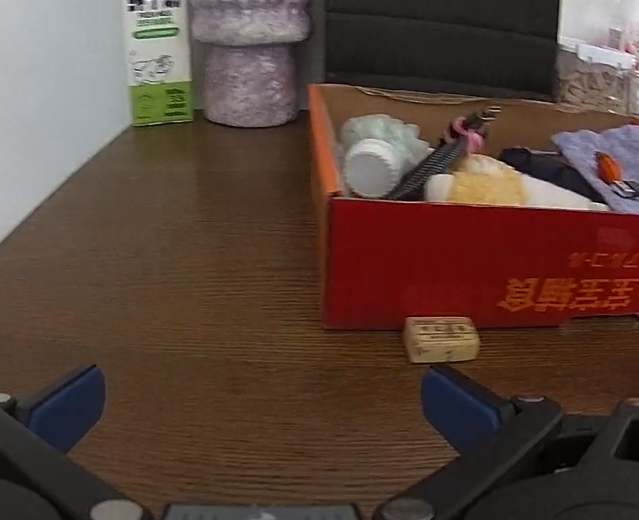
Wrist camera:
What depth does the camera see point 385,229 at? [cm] 20.8 cm
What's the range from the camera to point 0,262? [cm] 27.9 cm
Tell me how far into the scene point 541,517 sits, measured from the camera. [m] 0.057 m
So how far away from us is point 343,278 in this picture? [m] 0.223 m
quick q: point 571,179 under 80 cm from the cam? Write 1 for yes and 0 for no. 1
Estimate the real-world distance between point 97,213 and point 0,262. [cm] 8.6 cm
